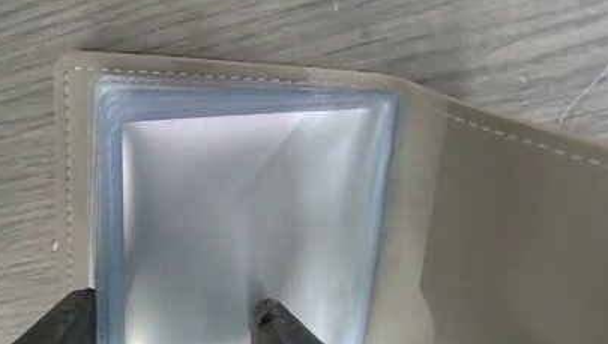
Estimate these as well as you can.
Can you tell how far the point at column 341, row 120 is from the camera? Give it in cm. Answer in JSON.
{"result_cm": 14.7}
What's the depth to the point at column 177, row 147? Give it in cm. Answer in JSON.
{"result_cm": 13.0}
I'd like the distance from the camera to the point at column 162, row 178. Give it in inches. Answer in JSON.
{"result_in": 5.1}
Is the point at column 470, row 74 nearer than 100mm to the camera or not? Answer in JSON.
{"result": false}
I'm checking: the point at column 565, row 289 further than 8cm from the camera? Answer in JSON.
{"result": true}
